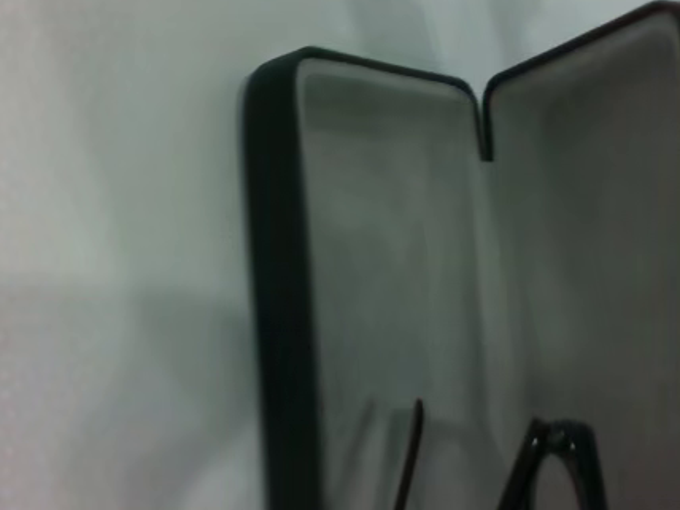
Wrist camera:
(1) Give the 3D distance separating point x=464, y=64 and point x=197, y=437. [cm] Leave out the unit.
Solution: 13.5
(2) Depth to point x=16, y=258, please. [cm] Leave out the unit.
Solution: 16.4
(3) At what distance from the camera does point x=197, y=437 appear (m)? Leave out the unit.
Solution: 0.190
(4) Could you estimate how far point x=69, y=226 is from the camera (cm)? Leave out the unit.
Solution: 17.2
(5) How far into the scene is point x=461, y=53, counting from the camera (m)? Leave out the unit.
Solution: 0.268
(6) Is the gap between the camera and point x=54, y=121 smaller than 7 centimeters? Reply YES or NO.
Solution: NO.
